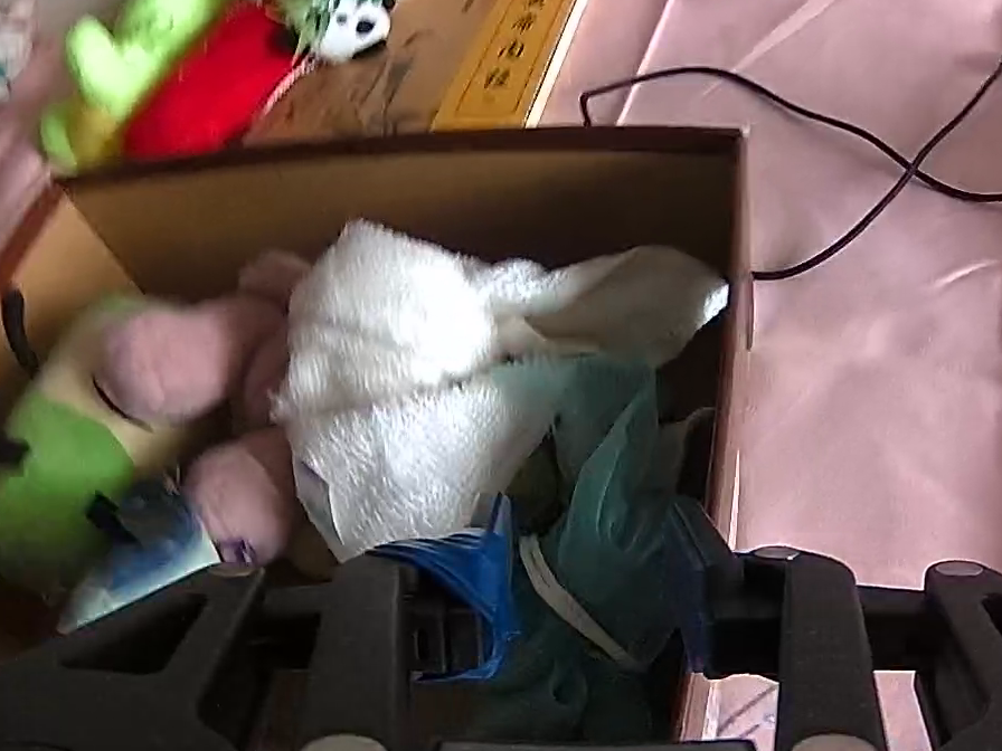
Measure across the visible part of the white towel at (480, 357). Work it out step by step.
True size ≈ 8.6 cm
Edges: (372, 224), (544, 436)
Size in the image = sqrt((544 - 372)^2 + (436 - 224)^2) = 273 px
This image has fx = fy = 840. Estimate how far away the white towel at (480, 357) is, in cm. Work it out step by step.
Distance = focal length * true size / size in the image = 840 * 8.6 / 273 = 26.5 cm
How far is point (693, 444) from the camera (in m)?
0.251
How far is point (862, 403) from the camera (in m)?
0.323
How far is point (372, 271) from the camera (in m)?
0.246
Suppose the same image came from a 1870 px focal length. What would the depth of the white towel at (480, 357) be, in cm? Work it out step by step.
Distance = focal length * true size / size in the image = 1870 * 8.6 / 273 = 58.9 cm
